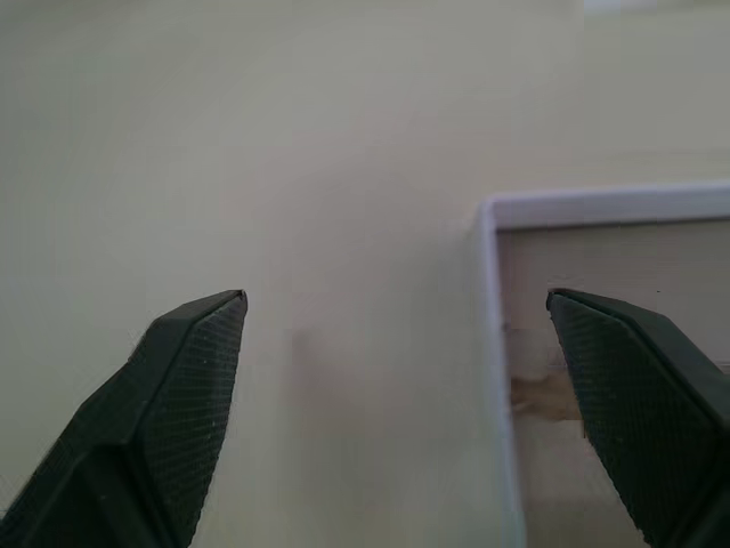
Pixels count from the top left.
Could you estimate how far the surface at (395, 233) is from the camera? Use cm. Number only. 13.3
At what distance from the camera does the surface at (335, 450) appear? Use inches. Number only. 4.5
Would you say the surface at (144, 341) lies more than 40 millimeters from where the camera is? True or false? True.
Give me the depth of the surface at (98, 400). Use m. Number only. 0.061
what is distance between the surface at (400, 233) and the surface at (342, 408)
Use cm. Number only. 5.2
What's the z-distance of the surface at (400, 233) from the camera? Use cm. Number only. 13.3
